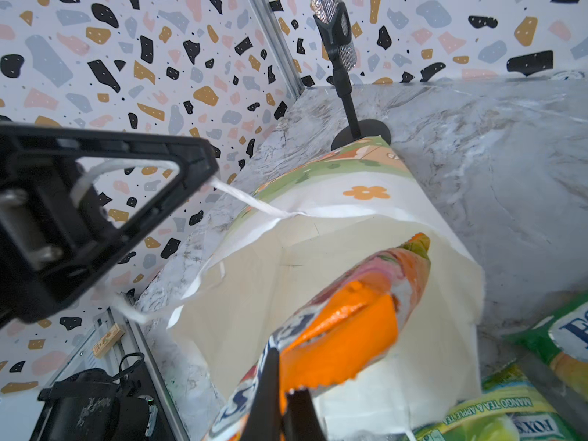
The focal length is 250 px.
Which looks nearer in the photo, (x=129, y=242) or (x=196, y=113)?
(x=129, y=242)

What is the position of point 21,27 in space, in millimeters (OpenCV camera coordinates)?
(-445, -297, 378)

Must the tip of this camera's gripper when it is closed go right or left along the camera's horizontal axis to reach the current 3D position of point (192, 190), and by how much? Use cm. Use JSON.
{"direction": "left", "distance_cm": 3.9}

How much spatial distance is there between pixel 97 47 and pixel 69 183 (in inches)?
21.16

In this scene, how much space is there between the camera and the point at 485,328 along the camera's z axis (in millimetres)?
270

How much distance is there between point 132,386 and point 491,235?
578mm

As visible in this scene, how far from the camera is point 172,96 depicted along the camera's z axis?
0.556 metres

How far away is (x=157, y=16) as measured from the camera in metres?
0.494

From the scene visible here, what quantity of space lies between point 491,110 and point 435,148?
4.01 inches

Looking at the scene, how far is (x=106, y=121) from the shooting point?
19.10 inches

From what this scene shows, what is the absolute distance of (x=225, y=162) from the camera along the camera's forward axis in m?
0.692

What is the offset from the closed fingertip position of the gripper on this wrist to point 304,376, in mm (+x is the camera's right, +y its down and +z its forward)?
(8, -10, -27)

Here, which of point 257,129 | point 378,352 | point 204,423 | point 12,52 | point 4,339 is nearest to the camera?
point 378,352

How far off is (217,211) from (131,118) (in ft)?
0.849

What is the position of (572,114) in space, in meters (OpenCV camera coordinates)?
(0.376, -0.135, 0.353)

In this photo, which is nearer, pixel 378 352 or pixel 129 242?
pixel 378 352

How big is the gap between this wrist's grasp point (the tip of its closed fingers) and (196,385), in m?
0.367

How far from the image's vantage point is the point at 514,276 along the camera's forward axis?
0.930ft

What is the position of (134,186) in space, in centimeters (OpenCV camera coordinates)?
(-37.0, -7.4, 55.3)

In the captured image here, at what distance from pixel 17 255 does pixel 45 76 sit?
0.541 metres

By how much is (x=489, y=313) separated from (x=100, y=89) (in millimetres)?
705

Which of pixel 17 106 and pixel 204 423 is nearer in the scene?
pixel 204 423

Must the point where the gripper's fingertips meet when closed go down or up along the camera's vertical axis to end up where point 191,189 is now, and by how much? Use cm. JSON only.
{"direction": "up", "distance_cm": 6.2}

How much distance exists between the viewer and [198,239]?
22.51 inches

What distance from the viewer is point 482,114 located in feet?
1.363

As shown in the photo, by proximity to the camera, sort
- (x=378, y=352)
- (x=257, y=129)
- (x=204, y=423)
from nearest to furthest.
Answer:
(x=378, y=352) < (x=204, y=423) < (x=257, y=129)

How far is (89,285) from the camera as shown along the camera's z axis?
0.091 metres
